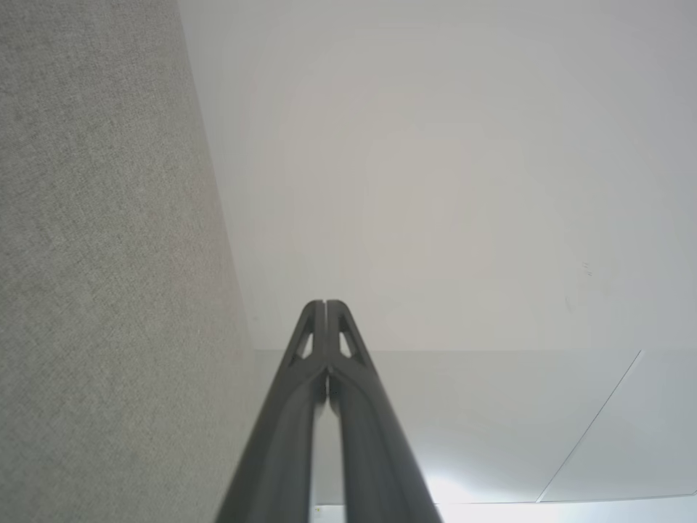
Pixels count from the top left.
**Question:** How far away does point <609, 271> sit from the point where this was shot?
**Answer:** 68 centimeters.

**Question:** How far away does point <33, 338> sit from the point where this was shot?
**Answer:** 14 centimeters.

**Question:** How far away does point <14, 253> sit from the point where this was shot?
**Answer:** 14 centimeters.

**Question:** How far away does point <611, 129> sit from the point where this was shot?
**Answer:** 53 centimeters.

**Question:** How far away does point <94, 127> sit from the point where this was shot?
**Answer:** 19 centimeters.

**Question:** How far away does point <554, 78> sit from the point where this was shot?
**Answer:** 49 centimeters.

